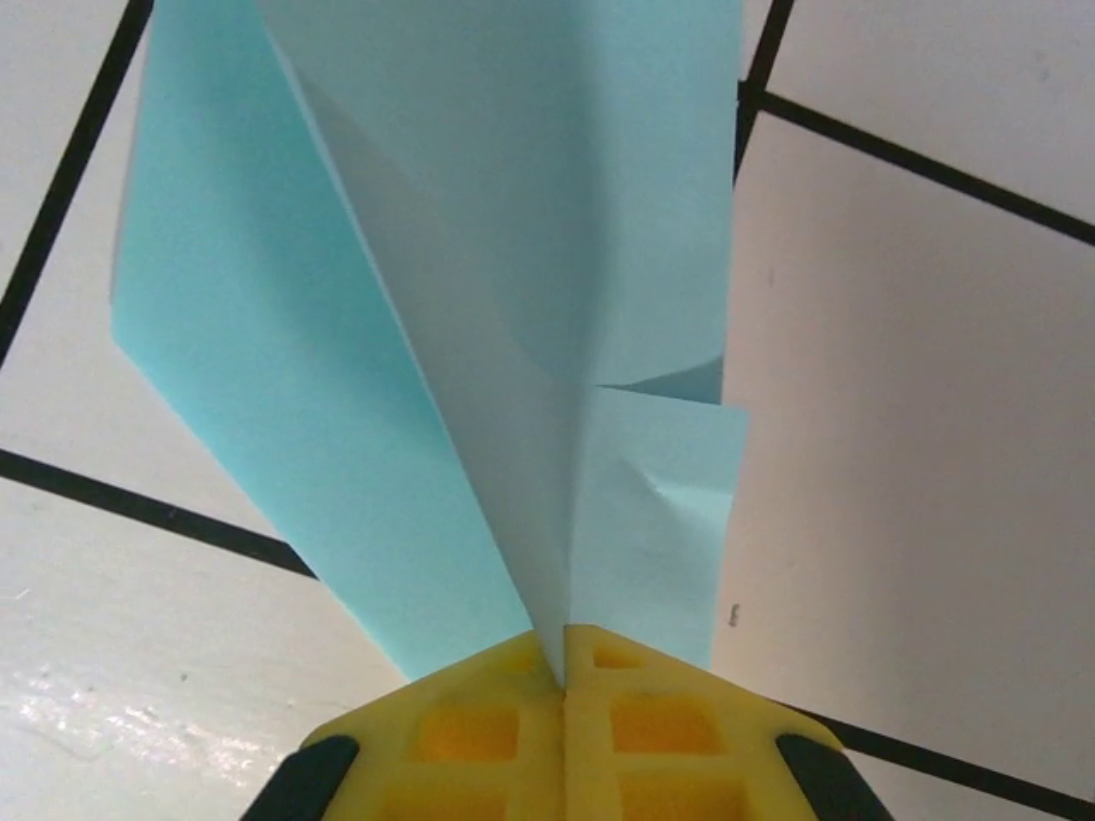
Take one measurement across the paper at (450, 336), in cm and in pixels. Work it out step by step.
Physical size ≈ 9.8 cm
Edge pixels: (118, 336), (724, 336)
Size in the image = 724 - 118 = 606 px
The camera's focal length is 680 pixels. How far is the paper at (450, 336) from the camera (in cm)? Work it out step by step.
Depth = focal length · physical size / size in the image = 680 · 9.8 / 606 = 11.0 cm
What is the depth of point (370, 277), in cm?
10.6
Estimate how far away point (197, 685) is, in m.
0.104
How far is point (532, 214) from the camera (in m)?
0.107
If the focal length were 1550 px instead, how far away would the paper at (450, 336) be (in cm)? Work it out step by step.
Depth = focal length · physical size / size in the image = 1550 · 9.8 / 606 = 25.1 cm
